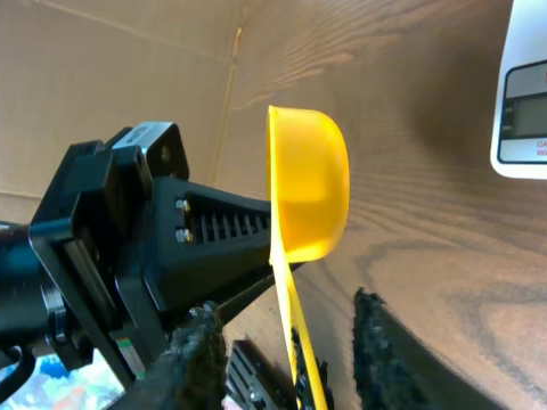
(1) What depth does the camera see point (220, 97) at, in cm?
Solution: 87.1
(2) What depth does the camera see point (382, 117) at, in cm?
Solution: 34.8
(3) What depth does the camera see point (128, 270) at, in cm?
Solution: 13.0
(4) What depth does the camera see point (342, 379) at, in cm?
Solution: 34.2
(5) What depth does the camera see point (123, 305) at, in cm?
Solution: 13.7
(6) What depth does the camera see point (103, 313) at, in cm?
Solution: 13.5
